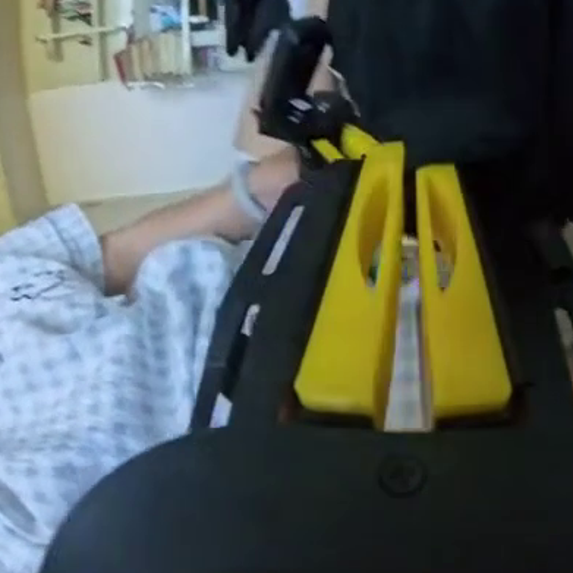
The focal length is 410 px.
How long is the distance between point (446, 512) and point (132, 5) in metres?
2.628

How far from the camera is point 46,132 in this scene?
238.5 cm

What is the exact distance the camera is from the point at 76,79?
7.357 feet

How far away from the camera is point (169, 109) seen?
2.347m

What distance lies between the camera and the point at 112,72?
7.342 feet

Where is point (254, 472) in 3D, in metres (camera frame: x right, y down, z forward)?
(-0.006, 0.026, 0.057)

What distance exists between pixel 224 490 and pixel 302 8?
2.082 ft

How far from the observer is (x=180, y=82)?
6.784 ft

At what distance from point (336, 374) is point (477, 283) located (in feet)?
0.103

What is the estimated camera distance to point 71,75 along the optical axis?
7.295 ft

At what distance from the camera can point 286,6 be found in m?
0.557

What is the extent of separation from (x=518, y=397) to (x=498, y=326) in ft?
0.044

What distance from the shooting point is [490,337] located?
66mm

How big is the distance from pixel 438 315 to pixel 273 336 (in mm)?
30

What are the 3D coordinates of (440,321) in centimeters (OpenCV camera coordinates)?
(2.7, 0.7, 7.1)

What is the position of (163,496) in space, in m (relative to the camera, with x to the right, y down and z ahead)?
(-0.019, 0.030, 0.057)

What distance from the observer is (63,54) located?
214.3 cm
